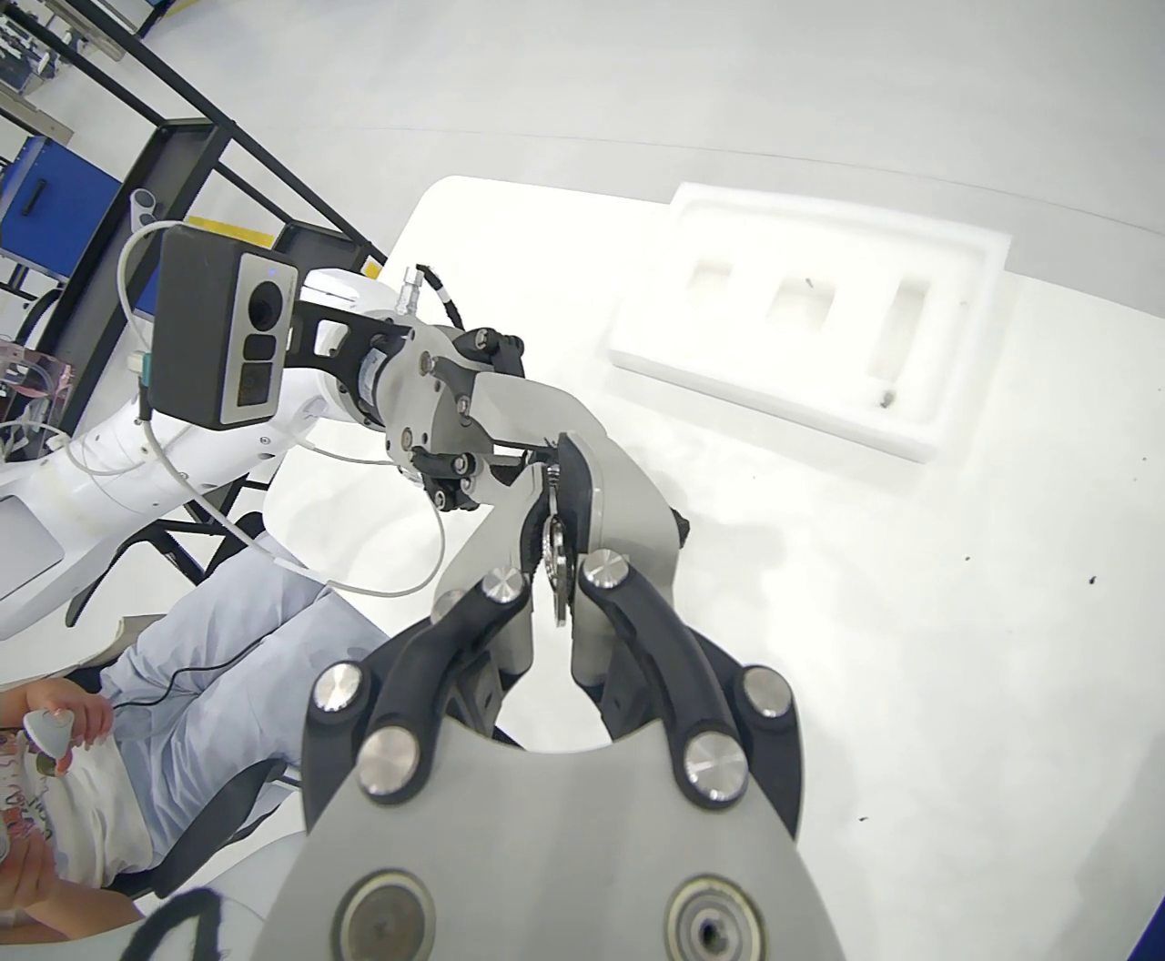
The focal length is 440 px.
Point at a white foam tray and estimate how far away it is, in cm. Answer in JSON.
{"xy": [826, 315], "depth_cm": 38.6}
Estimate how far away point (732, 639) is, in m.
0.379
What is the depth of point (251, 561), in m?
0.700
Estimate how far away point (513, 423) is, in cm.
18.9
